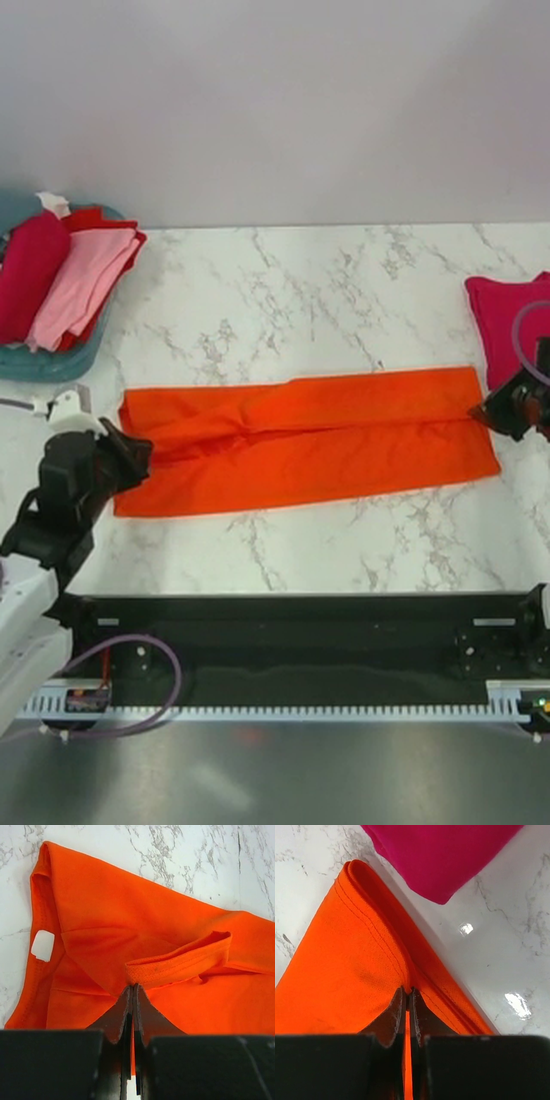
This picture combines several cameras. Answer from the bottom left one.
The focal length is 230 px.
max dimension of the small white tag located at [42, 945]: 0.027 metres.
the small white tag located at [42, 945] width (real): 0.018 metres.
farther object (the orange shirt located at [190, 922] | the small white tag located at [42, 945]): The orange shirt.
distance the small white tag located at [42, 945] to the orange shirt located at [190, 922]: 0.182 metres.
